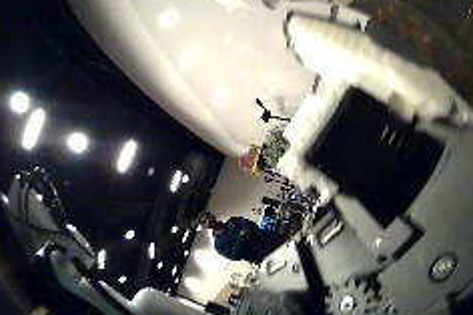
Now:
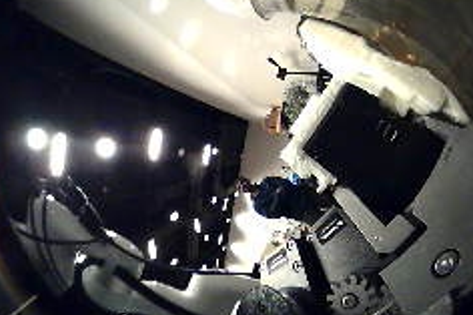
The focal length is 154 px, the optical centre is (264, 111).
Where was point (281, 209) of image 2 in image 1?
[244, 252]
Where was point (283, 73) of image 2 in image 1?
[267, 116]
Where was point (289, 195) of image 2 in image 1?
[254, 239]
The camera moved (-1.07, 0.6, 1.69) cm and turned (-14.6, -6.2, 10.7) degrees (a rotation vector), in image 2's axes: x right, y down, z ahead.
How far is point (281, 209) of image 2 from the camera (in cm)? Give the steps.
In image 1: (244, 252)
Lens distortion: too large to triangulate
Estimated depth: about 153.4 cm
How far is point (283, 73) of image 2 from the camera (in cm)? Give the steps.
In image 1: (267, 116)
Lens distortion: small
Corrected for the turn = (267, 116) rotated by (14.6, 6.2, -10.7) degrees = (281, 74)
Disparity in x = 281 - 283 = -2 px, too small to triangulate
Estimated depth: about 128.9 cm
